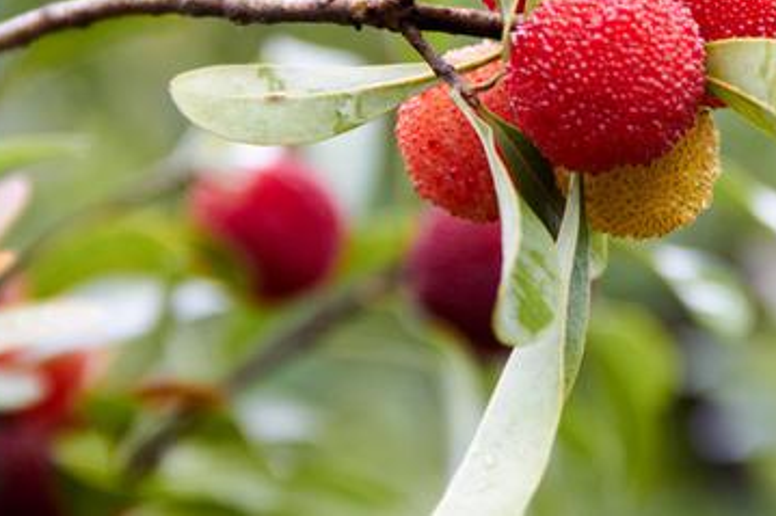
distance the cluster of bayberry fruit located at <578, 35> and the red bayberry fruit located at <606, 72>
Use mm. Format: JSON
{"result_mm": 6}
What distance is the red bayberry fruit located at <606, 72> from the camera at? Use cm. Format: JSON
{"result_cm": 28.6}
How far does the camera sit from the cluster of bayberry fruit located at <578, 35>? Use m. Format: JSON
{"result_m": 0.287}
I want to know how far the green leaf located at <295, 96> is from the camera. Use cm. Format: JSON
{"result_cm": 29.7}
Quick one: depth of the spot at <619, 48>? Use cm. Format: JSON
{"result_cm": 28.5}
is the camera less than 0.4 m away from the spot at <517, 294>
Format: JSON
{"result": true}
